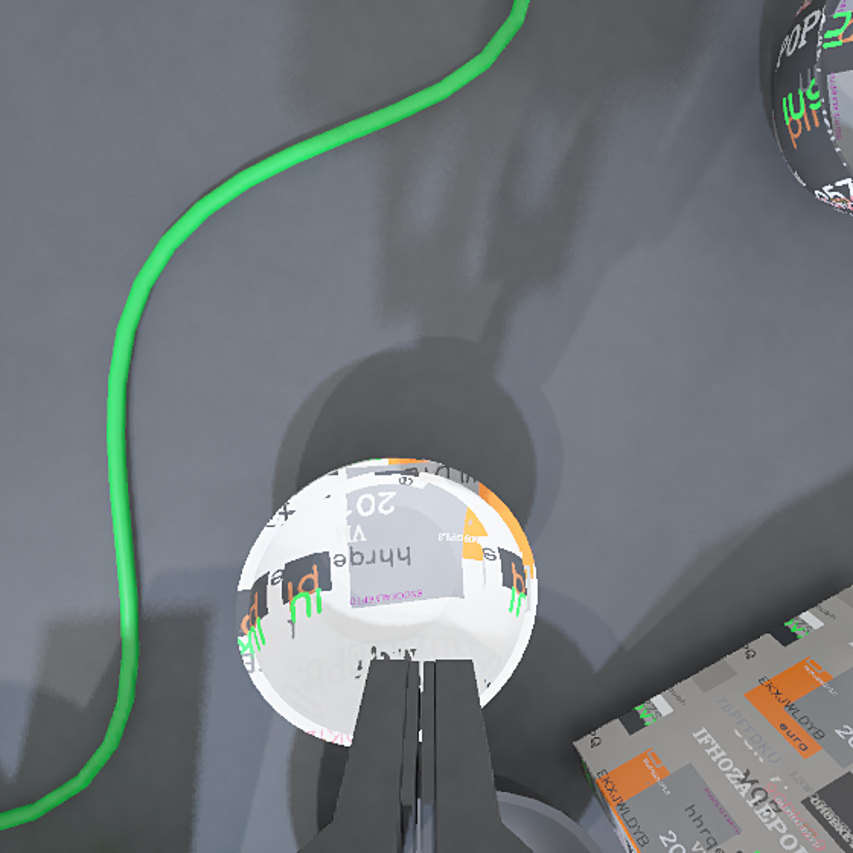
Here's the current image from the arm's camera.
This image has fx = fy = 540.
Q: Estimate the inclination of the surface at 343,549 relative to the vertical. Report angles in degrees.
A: 90
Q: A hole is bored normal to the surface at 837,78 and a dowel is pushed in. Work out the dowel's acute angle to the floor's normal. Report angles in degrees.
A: 0
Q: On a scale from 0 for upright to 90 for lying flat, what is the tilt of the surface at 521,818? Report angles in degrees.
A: 45
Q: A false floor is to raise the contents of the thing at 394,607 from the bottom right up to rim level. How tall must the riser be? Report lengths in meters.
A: 0.023
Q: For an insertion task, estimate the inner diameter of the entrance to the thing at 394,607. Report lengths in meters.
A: 0.078
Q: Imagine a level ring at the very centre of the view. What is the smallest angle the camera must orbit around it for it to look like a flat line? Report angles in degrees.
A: 77
